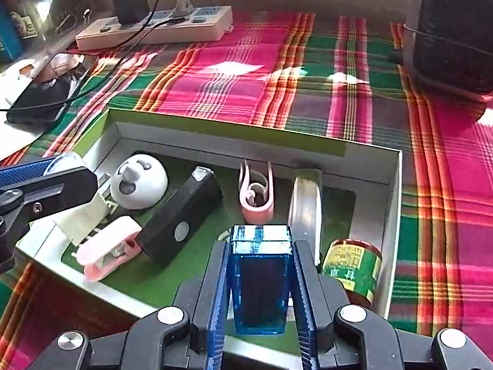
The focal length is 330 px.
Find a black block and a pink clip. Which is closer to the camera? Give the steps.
Black block: pixel (181, 222), depth ≈ 19.8 cm
Pink clip: pixel (257, 191), depth ≈ 22.3 cm
Depths: 19.8 < 22.3
Closer to the camera: black block
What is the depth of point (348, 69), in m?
0.346
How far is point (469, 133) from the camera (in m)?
0.264
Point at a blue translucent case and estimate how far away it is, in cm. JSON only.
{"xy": [262, 281], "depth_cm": 11.2}
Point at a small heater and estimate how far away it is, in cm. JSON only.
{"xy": [463, 34], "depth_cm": 24.9}
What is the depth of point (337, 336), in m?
0.075
